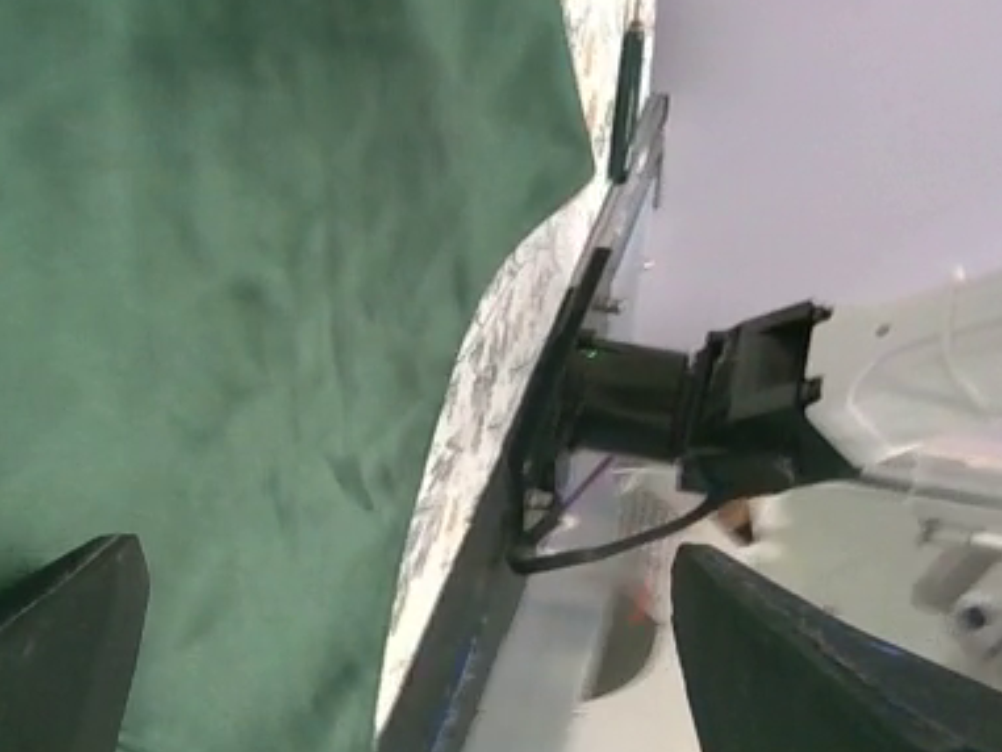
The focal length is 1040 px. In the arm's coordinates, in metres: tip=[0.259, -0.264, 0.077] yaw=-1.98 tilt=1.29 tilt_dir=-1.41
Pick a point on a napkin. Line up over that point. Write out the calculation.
Napkin: at (119, 190)
Going straight down, the gripper lands at: (95, 510)
Gap right in the picture ≈ 0.010 m
Gap up in the picture ≈ 0.050 m
Picture right, in the arm's axes = (cos(yaw), sin(yaw)) = (cos(-1.98), sin(-1.98)) = (-0.398, -0.917)
Picture up, in the arm's axes = (-sin(yaw), cos(yaw)) = (0.917, -0.398)
Move = gap right * picture right + gap up * picture up = 0.010 * (-0.398, -0.917) + 0.050 * (0.917, -0.398) = (0.042, -0.029) m
Goal = tip + move = (0.259, -0.264) + (0.042, -0.029) = (0.301, -0.293) m
Length of the move = sqrt(0.042^2 + (-0.029)^2) = 0.051 m
Lined up to begin with (within 0.02 m)? 0.051 >= 0.02, so no
